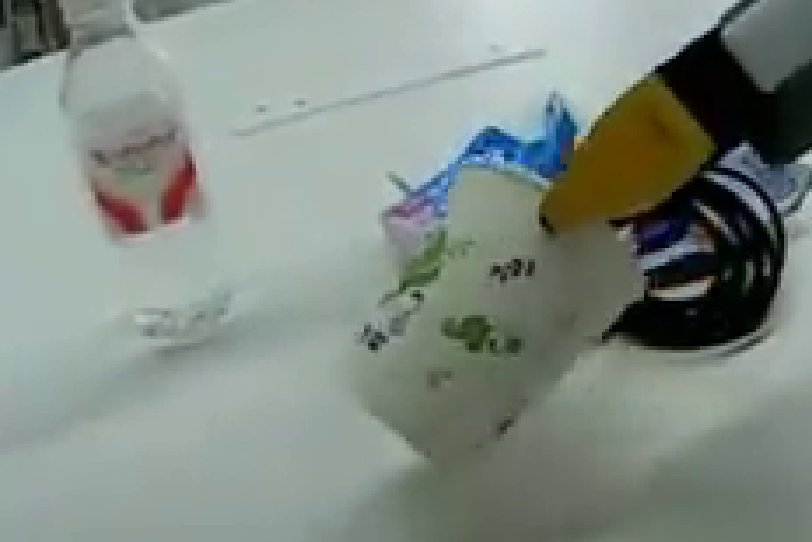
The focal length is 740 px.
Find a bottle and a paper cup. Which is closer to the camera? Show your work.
Bottle: pixel (120, 99), depth ≈ 27.4 cm
Paper cup: pixel (502, 302), depth ≈ 20.3 cm
Comparison: 20.3 < 27.4
Closer: paper cup
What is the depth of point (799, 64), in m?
0.164
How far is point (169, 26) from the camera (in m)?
0.995
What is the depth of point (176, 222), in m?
0.306
